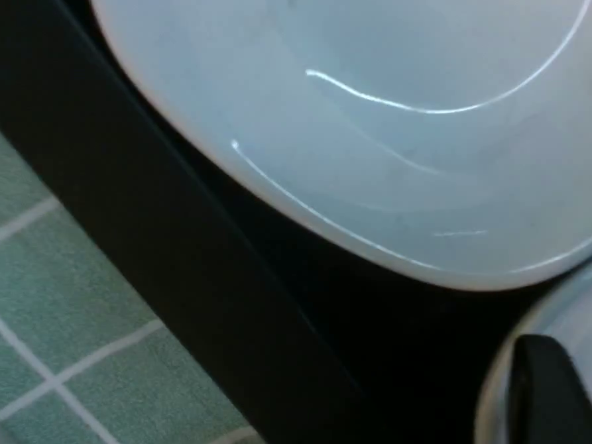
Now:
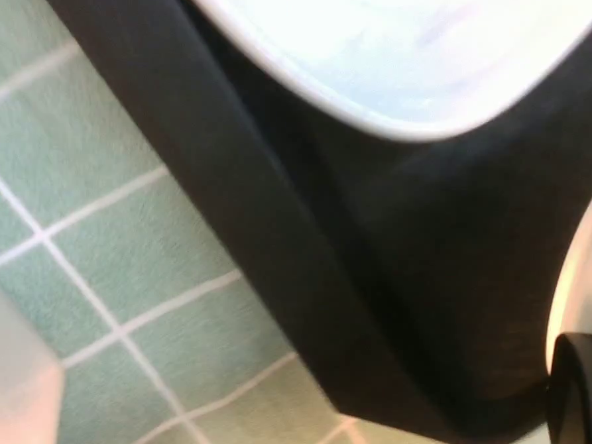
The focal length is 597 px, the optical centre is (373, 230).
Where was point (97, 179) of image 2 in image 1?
[110, 324]
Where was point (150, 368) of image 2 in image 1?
out of view
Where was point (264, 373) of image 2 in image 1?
out of view
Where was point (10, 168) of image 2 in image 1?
[15, 315]
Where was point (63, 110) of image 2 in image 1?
[68, 252]
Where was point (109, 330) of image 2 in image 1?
out of view
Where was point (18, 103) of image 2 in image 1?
[18, 246]
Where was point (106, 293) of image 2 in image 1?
[125, 442]
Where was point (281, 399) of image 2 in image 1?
out of view
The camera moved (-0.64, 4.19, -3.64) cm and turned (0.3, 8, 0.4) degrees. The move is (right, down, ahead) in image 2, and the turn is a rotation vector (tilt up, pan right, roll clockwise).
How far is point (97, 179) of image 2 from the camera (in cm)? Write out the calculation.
In image 1: (110, 324)
Lens distortion: small
Corrected for the turn = (110, 324) rotated by (-0.3, -8, -0.4) degrees = (4, 337)
Parallax in y = 337 - 179 = 158 px
Pixels from centre = 337 - 230 = 107 px
Depth = (focal length × move down - pixels from centre × move ahead) / parallax = (597 × 4.19 - 107 × (-3.64)) / 158 = (2501.43 - (-389.48)) / 158 = 2890.91 / 158 = 18.3 cm
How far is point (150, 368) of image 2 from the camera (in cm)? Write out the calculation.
In image 1: out of view, so can't triangulate
Estimated depth ≈ 21.1 cm
